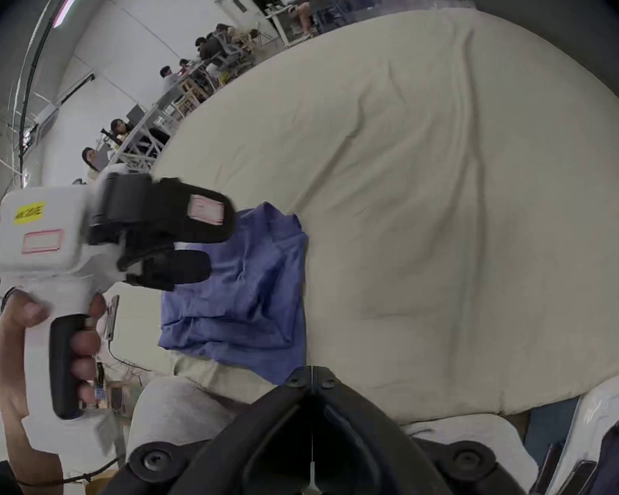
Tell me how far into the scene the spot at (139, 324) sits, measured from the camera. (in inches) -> 17.3in
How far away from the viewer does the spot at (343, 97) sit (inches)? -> 15.9in
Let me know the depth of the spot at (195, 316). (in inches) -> 11.9in
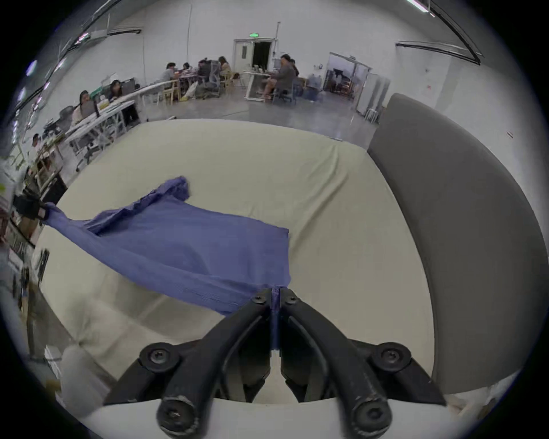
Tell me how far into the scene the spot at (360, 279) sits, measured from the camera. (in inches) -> 16.0in
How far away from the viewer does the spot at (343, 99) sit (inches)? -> 215.5in
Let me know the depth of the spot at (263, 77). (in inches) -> 117.0in
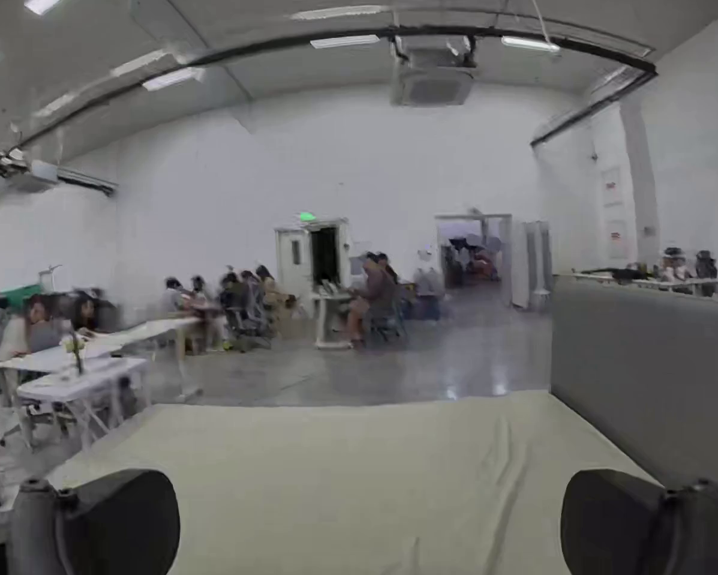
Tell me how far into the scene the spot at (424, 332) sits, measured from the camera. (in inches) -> 211.6in
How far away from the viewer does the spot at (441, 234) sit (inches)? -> 291.5in
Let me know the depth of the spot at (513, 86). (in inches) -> 267.3in
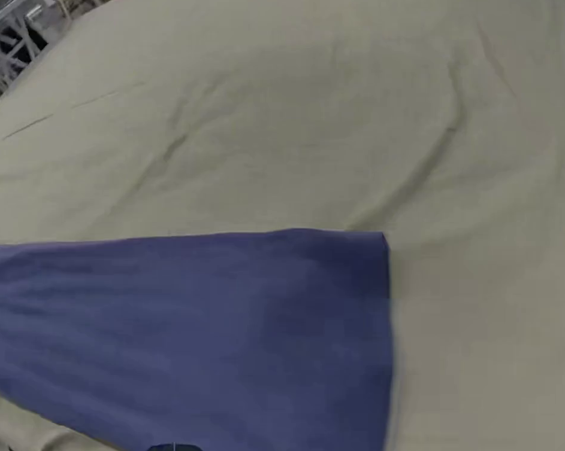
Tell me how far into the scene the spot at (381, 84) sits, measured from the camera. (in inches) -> 15.2in
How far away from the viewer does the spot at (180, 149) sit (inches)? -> 15.0in
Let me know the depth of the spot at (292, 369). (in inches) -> 8.4in
